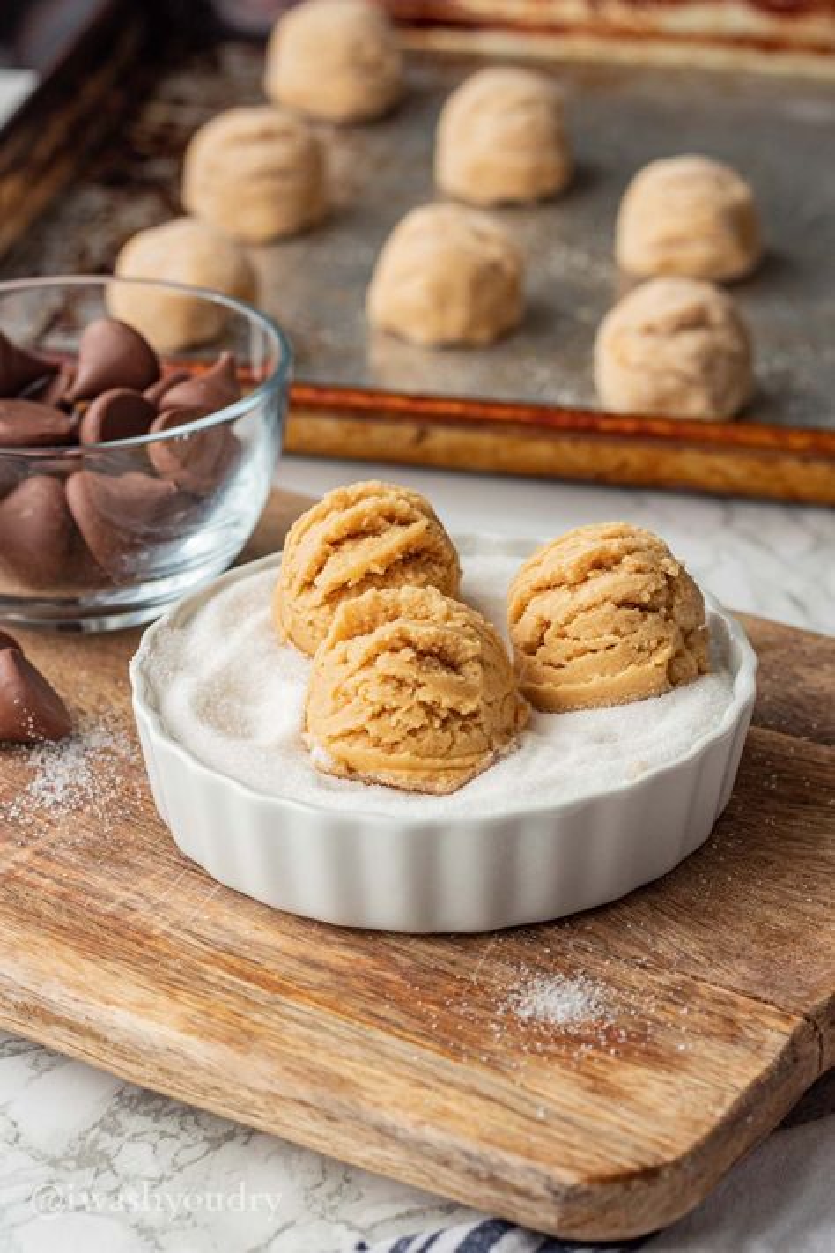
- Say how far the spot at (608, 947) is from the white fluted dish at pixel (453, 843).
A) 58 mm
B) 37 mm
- B
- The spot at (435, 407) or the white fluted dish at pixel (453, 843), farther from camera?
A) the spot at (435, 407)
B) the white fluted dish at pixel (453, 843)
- A
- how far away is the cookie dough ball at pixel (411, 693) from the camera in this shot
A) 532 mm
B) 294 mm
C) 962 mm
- A
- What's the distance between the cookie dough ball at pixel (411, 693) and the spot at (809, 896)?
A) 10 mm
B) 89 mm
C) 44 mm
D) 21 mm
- B
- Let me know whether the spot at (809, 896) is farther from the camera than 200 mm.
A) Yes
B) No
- A
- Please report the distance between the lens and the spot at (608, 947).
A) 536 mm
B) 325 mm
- A
